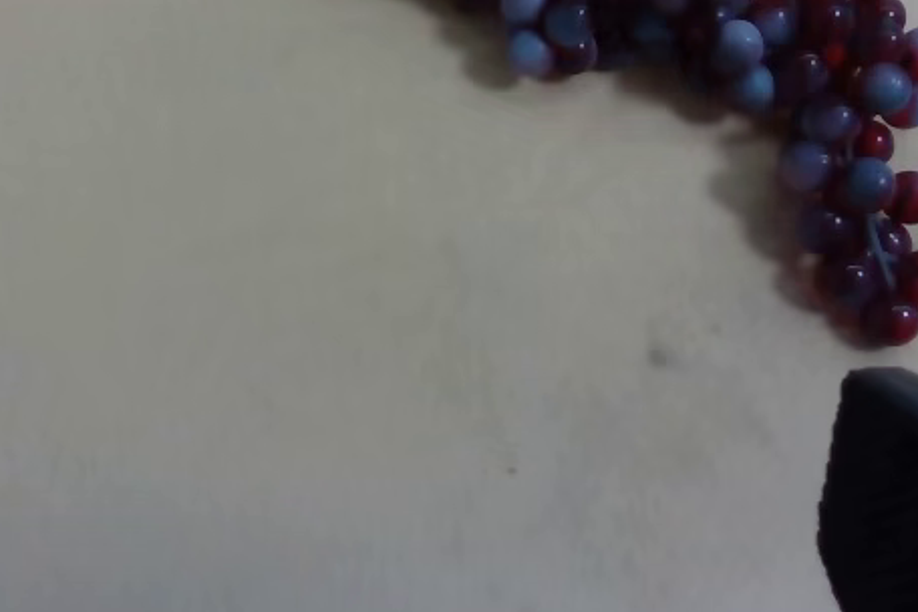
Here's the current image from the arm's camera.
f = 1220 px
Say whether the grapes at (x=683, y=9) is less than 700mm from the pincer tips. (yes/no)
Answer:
Yes
